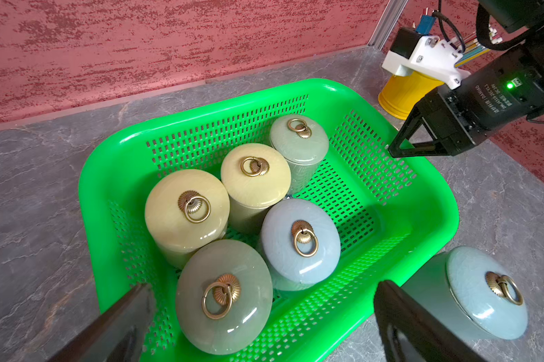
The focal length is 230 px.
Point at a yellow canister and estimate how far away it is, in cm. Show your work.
Pixel: (186, 210)
Edge pixels: (161, 179), (210, 242)
Size in the image = √((210 − 161)² + (242 − 179)²) = 80 px
Real size ≈ 7.7 cm
Depth = focal length × real size ÷ size in the image = 230 × 7.7 ÷ 80 = 22.1 cm
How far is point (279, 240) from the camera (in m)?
0.22
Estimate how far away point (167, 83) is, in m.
0.47
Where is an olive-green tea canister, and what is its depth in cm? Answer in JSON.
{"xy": [224, 296], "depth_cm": 18.2}
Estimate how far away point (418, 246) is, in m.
0.25
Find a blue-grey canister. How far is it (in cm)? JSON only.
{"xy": [300, 242], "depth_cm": 22.1}
